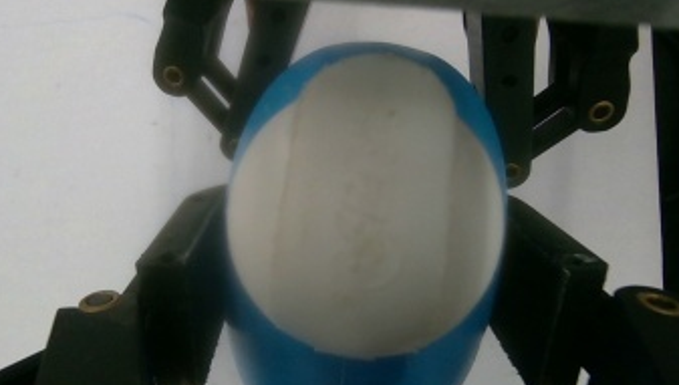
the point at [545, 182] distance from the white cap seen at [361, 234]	9 inches
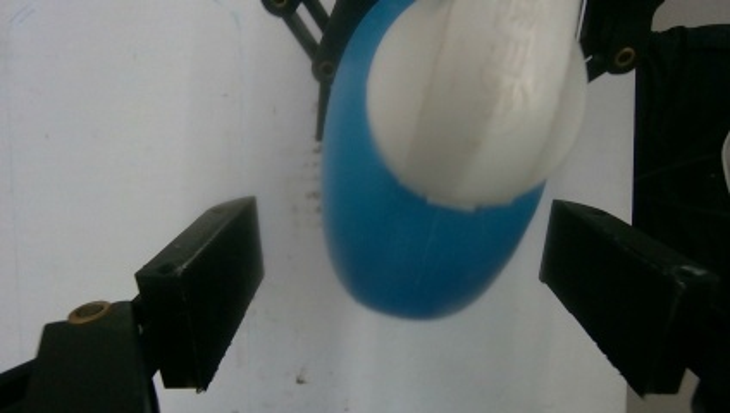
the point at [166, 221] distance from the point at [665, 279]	12 inches
